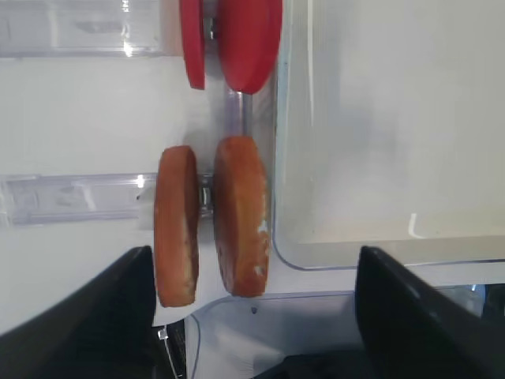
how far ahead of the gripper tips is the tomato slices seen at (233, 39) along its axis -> Something like 12.0 cm.
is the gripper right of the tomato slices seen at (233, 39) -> Yes
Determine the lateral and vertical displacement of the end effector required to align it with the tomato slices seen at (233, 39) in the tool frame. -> Move 1.0 cm left and 6.0 cm up.
